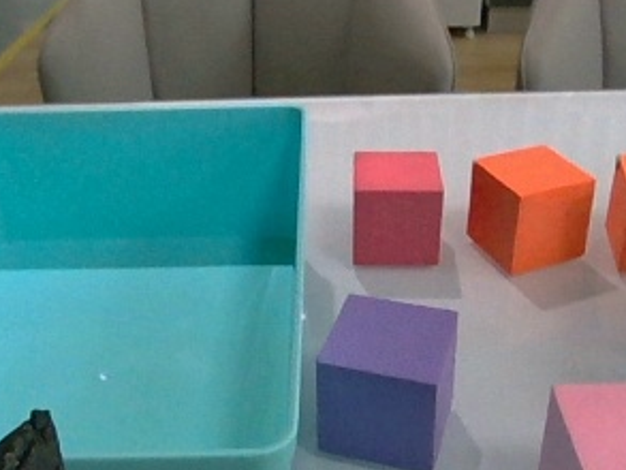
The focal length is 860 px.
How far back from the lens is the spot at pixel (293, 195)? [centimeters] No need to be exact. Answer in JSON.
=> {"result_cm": 59}
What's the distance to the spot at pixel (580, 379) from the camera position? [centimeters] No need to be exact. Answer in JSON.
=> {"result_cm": 48}
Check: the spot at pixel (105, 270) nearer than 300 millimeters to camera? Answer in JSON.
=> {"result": false}
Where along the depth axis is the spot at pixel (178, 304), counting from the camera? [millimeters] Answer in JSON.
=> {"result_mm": 551}
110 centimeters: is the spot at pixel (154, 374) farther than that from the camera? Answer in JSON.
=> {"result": false}
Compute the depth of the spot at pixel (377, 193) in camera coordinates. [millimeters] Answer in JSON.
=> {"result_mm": 554}
